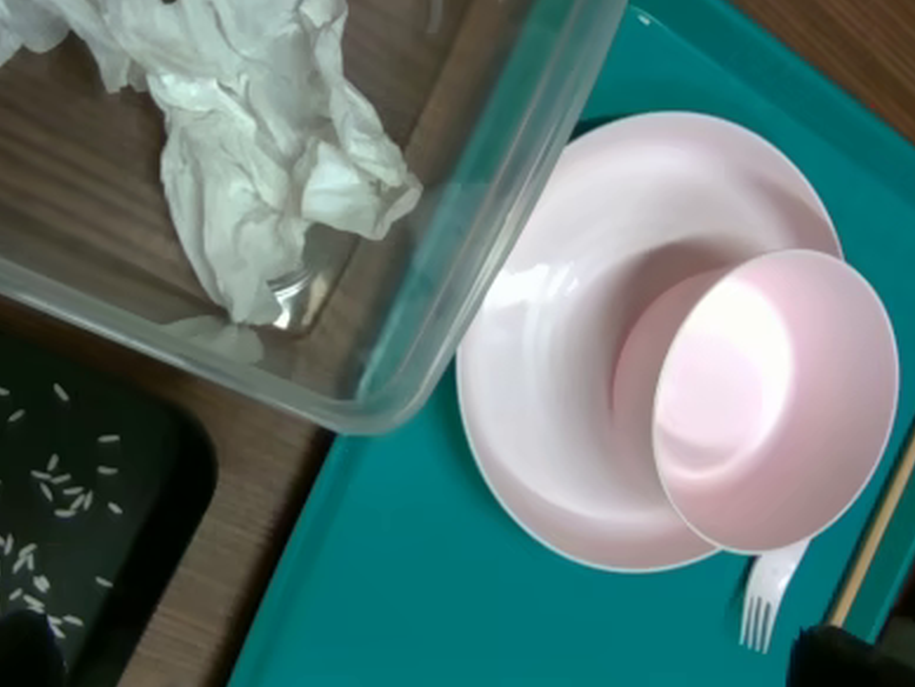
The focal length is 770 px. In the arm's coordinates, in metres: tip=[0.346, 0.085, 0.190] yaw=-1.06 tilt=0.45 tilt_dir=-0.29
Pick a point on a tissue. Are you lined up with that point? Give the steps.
Tissue: pixel (285, 161)
Spot straight below the gripper: (246, 396)
Error right in the picture ≈ 0.013 m
Error up in the picture ≈ 0.083 m
Picture right, in the arm's axes = (cos(yaw), sin(yaw)) = (cos(-1.06), sin(-1.06)) = (0.489, -0.872)
Picture up, in the arm's axes = (-sin(yaw), cos(yaw)) = (0.872, 0.489)
Move = error right × picture right + error up × picture up = 0.013 × (0.489, -0.872) + 0.083 × (0.872, 0.489) = (0.079, 0.029) m
New position = tip + move = (0.346, 0.085) + (0.079, 0.029) = (0.425, 0.114) m
Length of the move = √(0.079² + 0.029²) = 0.084 m
Lined up (within 0.02 m)? 0.084 ≥ 0.02, so no
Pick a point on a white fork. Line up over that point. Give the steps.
White fork: pixel (756, 641)
Spot straight below the gripper: (246, 396)
Error right in the picture ≈ 0.237 m
Error up in the picture ≈ -0.129 m
Picture right, in the arm's axes = (cos(yaw), sin(yaw)) = (cos(-1.06), sin(-1.06)) = (0.489, -0.872)
Picture up, in the arm's axes = (-sin(yaw), cos(yaw)) = (0.872, 0.489)
Move = error right × picture right + error up × picture up = 0.237 × (0.489, -0.872) + (-0.129) × (0.872, 0.489) = (0.003, -0.270) m
New position = tip + move = (0.346, 0.085) + (0.003, -0.270) = (0.349, -0.185) m
Length of the move = √(0.003² + (-0.270)²) = 0.270 m
Lined up before moving (within 0.02 m)? 0.270 ≥ 0.02, so no
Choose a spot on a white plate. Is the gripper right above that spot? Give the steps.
White plate: pixel (676, 196)
Spot straight below the gripper: (246, 396)
Error right in the picture ≈ 0.175 m
Error up in the picture ≈ 0.079 m
Picture right, in the arm's axes = (cos(yaw), sin(yaw)) = (cos(-1.06), sin(-1.06)) = (0.489, -0.872)
Picture up, in the arm's axes = (-sin(yaw), cos(yaw)) = (0.872, 0.489)
Move = error right × picture right + error up × picture up = 0.175 × (0.489, -0.872) + 0.079 × (0.872, 0.489) = (0.154, -0.114) m
New position = tip + move = (0.346, 0.085) + (0.154, -0.114) = (0.500, -0.029) m
Length of the move = √(0.154² + (-0.114)²) = 0.192 m
Lined up (within 0.02 m)? 0.192 ≥ 0.02, so no
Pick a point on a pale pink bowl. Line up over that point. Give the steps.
Pale pink bowl: pixel (760, 354)
Spot straight below the gripper: (246, 396)
Error right in the picture ≈ 0.225 m
Error up in the picture ≈ 0.011 m
Picture right, in the arm's axes = (cos(yaw), sin(yaw)) = (cos(-1.06), sin(-1.06)) = (0.489, -0.872)
Picture up, in the arm's axes = (-sin(yaw), cos(yaw)) = (0.872, 0.489)
Move = error right × picture right + error up × picture up = 0.225 × (0.489, -0.872) + 0.011 × (0.872, 0.489) = (0.120, -0.191) m
New position = tip + move = (0.346, 0.085) + (0.120, -0.191) = (0.466, -0.106) m
Length of the move = √(0.120² + (-0.191)²) = 0.226 m
Lined up before moving (within 0.02 m)? 0.226 ≥ 0.02, so no
